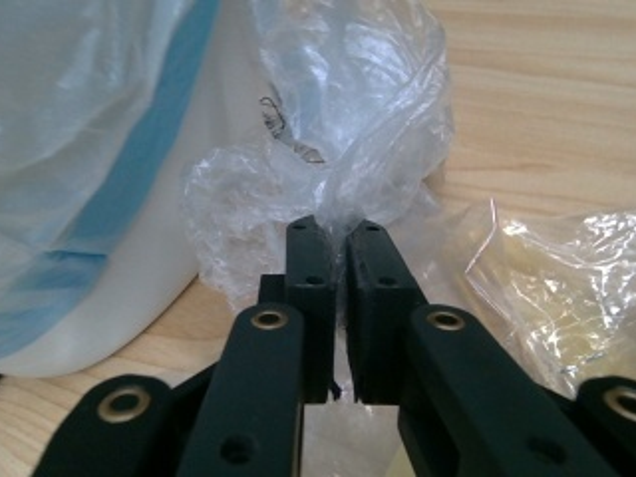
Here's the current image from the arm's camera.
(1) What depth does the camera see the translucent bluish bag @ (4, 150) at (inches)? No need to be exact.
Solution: About 3 in
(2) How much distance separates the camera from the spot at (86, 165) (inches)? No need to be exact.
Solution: About 4 in
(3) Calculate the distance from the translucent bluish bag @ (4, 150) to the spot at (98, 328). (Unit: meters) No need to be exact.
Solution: About 0.08 m
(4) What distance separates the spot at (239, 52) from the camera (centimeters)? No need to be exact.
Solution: About 14 cm
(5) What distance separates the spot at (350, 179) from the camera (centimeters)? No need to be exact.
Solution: About 12 cm
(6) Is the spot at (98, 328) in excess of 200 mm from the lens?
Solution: No
